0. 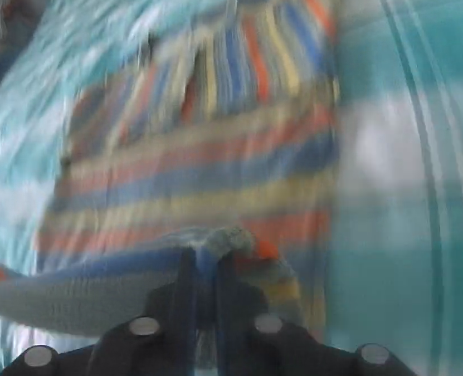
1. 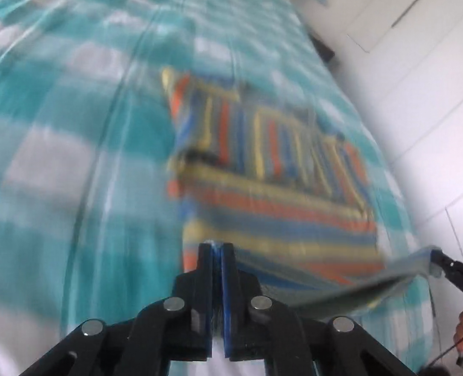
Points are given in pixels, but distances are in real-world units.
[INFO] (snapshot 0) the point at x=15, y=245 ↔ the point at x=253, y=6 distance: 45 centimetres
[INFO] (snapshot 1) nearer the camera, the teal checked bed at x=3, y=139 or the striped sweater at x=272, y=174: The teal checked bed
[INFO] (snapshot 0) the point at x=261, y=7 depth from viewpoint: 34 centimetres
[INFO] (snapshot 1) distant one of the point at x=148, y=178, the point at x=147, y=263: The point at x=148, y=178
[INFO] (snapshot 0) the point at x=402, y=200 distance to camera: 18 centimetres
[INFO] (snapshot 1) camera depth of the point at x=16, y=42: 22 centimetres
